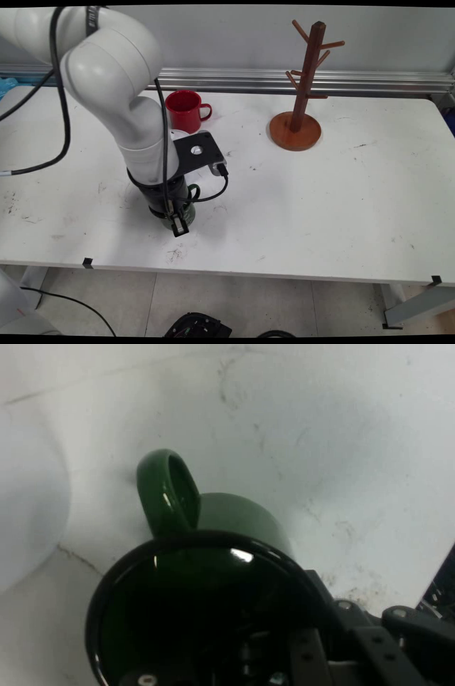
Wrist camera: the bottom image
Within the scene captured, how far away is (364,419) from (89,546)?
166mm

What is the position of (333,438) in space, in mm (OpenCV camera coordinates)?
(57, -41, 231)

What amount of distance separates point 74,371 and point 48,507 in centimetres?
7.5

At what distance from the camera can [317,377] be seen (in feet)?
0.74

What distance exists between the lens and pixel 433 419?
22.8 centimetres

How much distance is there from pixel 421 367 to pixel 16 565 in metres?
0.24

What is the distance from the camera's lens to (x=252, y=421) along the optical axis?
0.756ft

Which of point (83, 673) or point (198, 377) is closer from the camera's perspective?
point (198, 377)

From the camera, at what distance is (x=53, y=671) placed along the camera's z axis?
0.855 feet

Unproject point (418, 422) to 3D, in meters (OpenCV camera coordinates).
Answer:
(0.101, -0.049, 0.229)

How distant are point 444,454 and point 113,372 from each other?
0.18 metres

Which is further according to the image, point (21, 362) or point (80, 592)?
point (80, 592)

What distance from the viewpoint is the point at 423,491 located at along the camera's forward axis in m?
0.24

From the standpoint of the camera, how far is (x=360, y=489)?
9.30 inches

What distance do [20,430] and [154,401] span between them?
74 millimetres

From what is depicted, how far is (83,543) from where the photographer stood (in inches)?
9.65

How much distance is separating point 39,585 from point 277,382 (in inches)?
6.92

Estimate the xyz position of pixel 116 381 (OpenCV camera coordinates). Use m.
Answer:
(-0.058, -0.070, 0.227)

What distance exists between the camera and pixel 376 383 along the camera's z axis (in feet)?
0.74

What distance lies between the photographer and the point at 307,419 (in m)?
0.23

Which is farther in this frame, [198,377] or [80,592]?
[80,592]
